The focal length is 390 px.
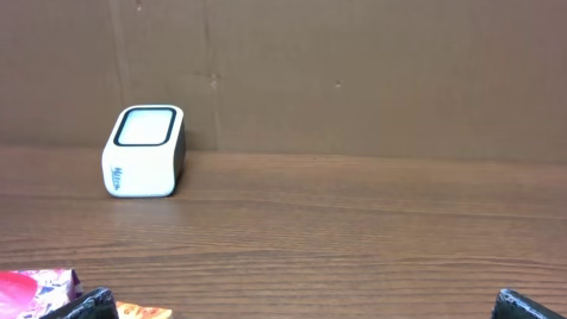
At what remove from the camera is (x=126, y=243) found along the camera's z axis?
1.392ft

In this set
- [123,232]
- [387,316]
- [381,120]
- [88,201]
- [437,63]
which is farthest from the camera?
[381,120]

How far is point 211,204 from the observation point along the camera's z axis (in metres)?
0.500

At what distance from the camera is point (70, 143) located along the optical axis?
0.681 m

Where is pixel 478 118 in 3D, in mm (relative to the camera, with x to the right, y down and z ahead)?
(305, -64, 590)

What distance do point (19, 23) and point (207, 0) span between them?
29.6 cm

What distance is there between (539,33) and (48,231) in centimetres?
68.8

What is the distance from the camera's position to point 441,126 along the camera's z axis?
60.2 centimetres

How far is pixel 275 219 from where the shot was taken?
46.6 cm

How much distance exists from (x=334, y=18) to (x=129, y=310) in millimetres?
452

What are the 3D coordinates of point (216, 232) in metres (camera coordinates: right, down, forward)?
(-0.076, 0.083, 0.441)

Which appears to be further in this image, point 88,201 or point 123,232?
point 88,201

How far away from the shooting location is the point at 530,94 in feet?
1.864

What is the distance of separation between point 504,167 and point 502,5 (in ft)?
0.799

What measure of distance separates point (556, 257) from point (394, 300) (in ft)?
0.647

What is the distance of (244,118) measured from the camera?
0.629 m

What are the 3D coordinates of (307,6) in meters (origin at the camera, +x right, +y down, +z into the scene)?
(0.035, -0.218, 0.553)

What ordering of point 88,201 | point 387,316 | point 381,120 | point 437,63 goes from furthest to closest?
point 381,120
point 437,63
point 88,201
point 387,316

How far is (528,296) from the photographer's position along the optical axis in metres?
0.343

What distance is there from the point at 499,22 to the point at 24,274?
619 millimetres

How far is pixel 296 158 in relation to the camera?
0.629 meters

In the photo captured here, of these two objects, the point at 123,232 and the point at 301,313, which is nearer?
the point at 301,313

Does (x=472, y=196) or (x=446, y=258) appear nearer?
(x=446, y=258)
